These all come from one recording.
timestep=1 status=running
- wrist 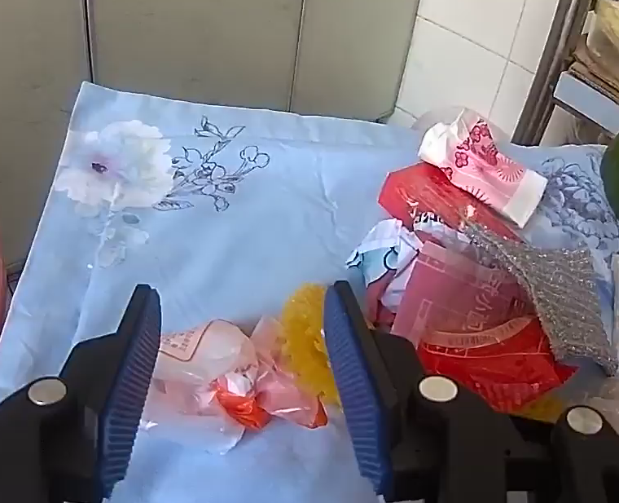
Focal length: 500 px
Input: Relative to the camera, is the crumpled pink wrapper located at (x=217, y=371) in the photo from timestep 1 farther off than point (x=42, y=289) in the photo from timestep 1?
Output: no
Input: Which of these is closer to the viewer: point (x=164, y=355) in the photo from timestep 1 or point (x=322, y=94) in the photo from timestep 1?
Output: point (x=164, y=355) in the photo from timestep 1
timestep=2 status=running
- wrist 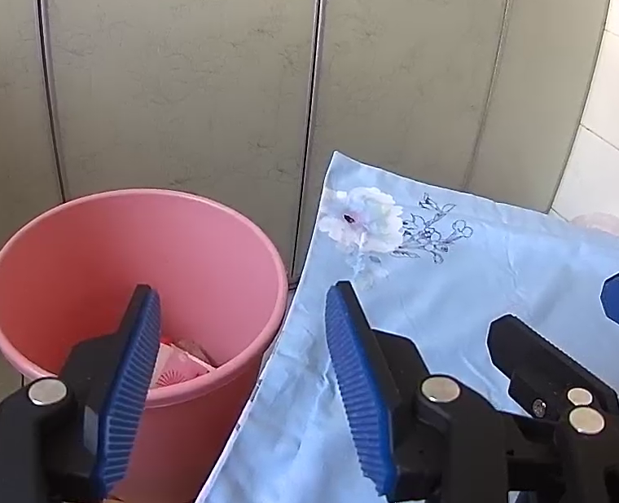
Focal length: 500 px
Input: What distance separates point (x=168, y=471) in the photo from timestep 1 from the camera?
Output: 19.2cm
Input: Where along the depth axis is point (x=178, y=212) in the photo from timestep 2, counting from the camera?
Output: 44.1cm
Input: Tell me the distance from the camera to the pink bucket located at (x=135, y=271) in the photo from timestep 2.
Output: 47.0cm
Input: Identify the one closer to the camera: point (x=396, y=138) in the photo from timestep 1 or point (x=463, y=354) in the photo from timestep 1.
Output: point (x=463, y=354) in the photo from timestep 1
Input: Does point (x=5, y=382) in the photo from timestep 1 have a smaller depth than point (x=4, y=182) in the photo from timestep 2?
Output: yes
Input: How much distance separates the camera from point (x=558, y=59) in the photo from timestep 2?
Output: 96.0cm
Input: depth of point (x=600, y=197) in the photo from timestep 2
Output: 113.2cm
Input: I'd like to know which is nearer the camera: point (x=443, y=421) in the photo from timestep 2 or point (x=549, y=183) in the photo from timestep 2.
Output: point (x=443, y=421) in the photo from timestep 2
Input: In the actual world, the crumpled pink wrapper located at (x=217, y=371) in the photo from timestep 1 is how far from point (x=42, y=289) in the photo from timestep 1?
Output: 11.1cm
